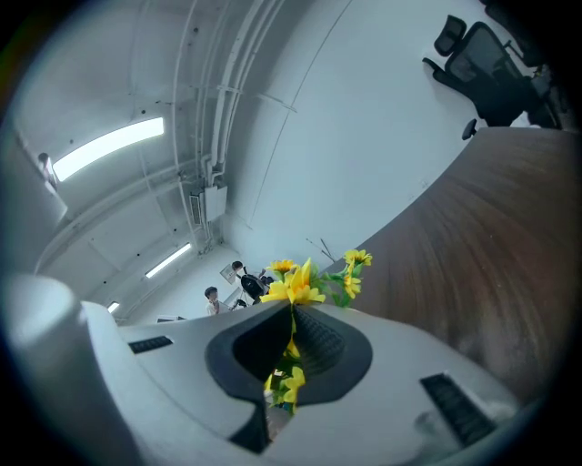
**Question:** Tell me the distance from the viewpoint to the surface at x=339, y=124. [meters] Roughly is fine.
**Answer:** About 1.18 m

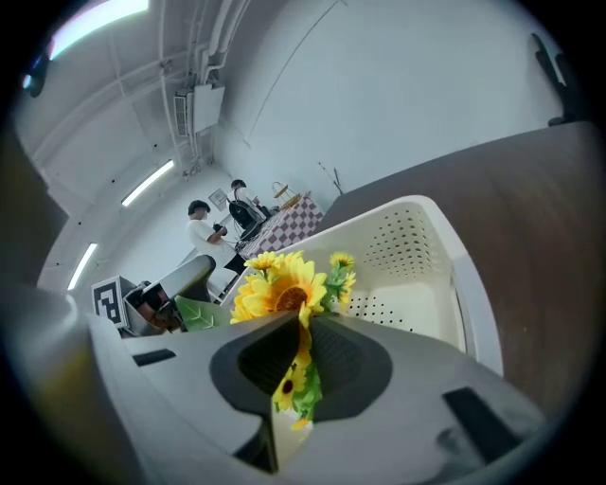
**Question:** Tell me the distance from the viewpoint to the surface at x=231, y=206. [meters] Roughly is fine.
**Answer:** About 1.88 m

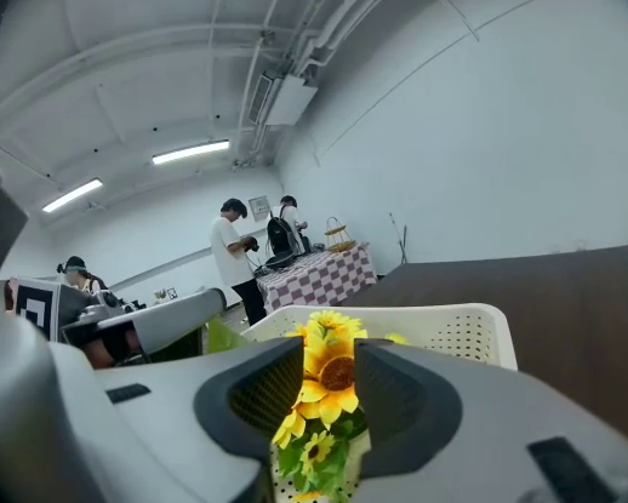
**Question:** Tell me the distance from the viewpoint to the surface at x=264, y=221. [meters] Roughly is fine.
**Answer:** About 3.95 m

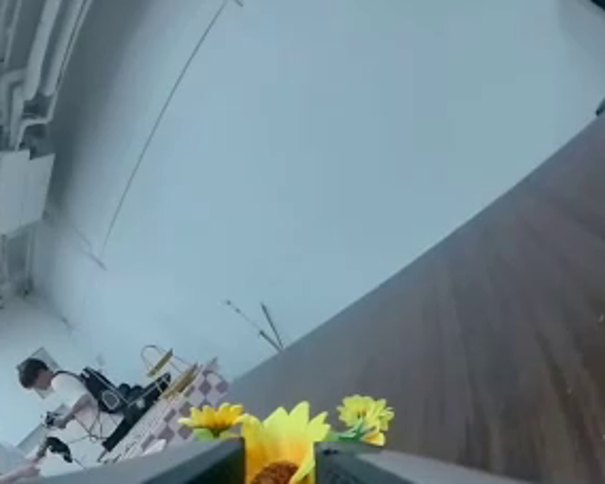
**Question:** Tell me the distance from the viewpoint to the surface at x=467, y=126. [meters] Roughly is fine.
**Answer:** About 1.34 m

